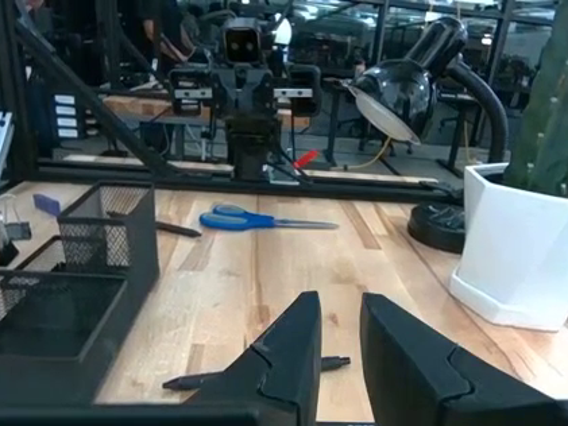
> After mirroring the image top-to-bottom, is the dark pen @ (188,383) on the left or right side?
left
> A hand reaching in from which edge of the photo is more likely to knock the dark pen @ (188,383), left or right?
left
